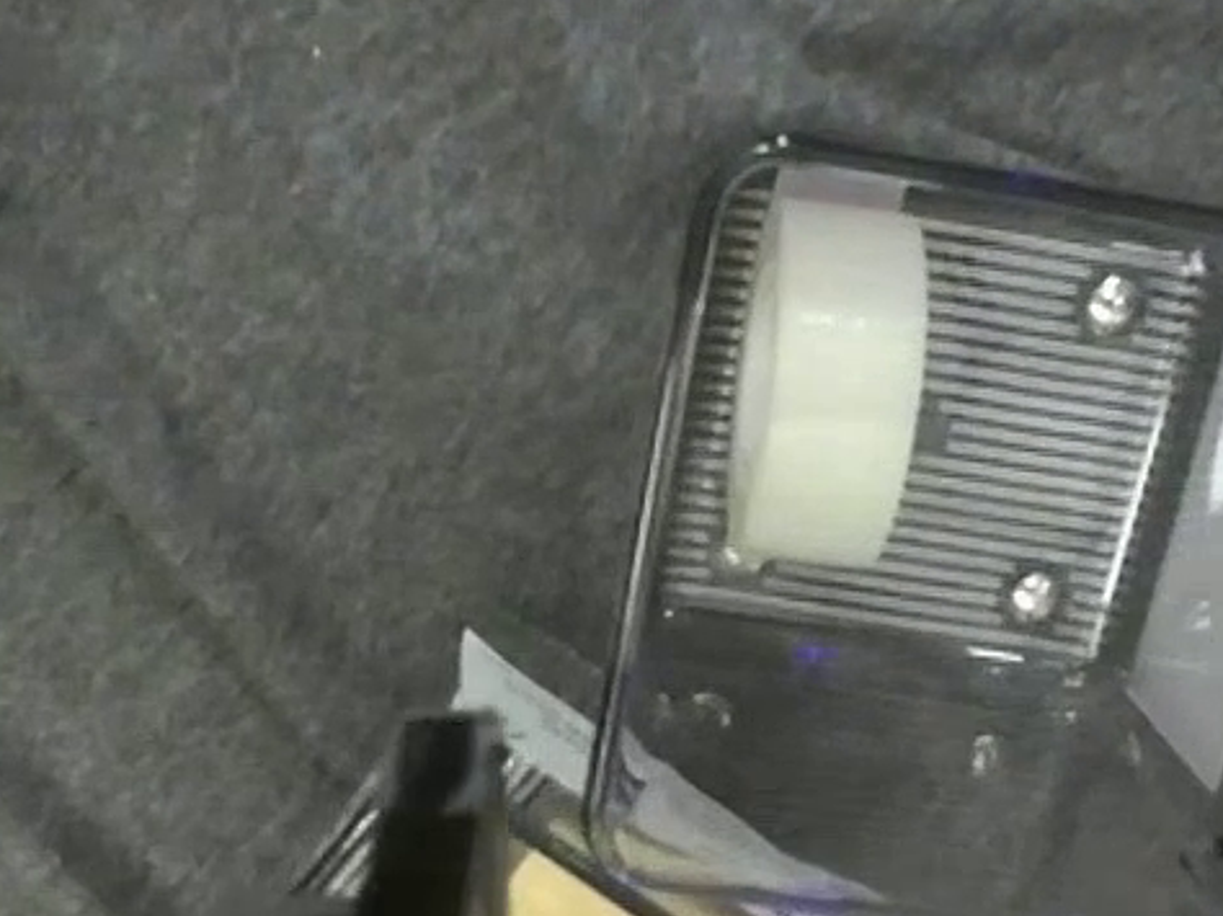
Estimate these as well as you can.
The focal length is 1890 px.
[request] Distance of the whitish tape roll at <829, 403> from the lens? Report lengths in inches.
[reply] 10.2 in
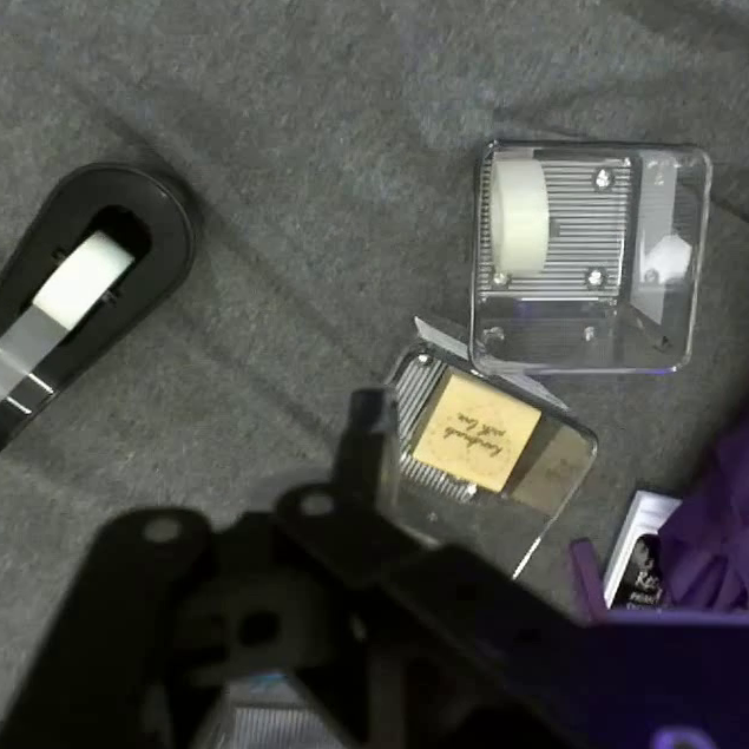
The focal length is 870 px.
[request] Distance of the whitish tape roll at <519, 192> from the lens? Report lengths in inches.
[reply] 15.2 in
